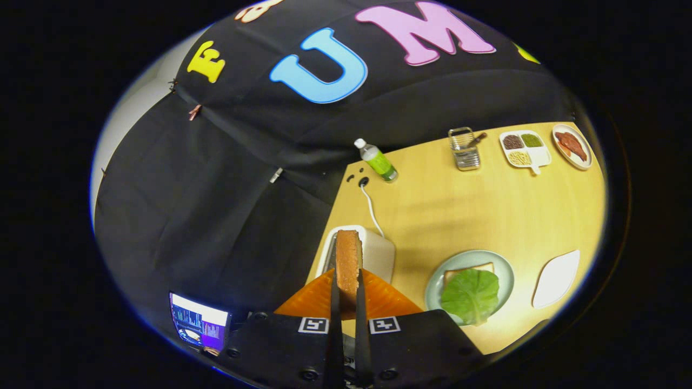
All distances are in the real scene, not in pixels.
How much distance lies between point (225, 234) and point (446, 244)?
36.16 inches

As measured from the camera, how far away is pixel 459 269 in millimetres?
317

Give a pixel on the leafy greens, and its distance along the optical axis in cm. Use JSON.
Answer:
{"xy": [470, 295], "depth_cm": 25.2}

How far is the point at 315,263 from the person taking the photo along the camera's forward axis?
0.708 metres

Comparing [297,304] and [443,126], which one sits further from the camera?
[443,126]

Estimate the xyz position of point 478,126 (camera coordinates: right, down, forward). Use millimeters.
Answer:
(477, -321, 476)

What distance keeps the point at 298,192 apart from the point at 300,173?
0.137 metres

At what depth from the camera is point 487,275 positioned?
9.80 inches

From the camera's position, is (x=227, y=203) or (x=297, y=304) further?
(x=227, y=203)

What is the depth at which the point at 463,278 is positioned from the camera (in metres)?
0.288

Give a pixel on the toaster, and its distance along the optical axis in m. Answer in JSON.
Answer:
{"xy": [378, 251], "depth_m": 0.403}

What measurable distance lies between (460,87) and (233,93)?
0.935 metres

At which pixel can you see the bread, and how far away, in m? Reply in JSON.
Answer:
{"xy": [450, 274], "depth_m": 0.323}

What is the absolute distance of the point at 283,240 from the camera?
93.1 cm

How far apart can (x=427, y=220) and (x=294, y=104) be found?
708 mm

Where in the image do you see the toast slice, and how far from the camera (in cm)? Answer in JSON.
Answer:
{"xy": [348, 259], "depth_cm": 13.0}

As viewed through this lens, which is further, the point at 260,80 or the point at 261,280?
the point at 261,280

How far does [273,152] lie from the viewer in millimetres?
895

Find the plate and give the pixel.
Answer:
(505, 273)

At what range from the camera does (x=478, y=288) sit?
24.7 cm

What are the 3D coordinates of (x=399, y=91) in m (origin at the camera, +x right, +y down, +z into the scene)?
(0.161, -0.422, 0.464)

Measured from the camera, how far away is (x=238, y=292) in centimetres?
66.4
